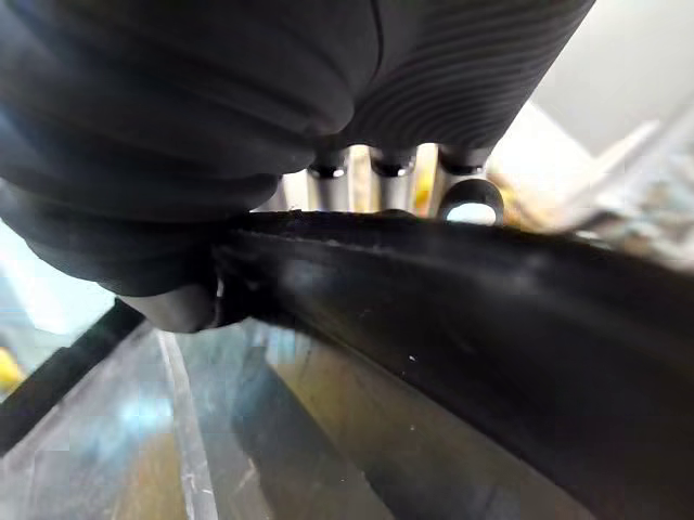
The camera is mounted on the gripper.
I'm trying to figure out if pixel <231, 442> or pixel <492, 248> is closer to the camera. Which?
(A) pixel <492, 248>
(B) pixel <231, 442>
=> (A)
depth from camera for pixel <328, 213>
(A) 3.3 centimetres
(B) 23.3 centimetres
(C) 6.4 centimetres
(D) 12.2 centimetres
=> (C)
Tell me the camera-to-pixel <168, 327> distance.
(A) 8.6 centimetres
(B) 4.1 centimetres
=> (A)
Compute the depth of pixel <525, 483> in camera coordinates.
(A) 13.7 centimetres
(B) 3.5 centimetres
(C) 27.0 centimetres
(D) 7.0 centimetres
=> (D)
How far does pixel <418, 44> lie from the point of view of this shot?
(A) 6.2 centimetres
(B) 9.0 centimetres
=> (A)
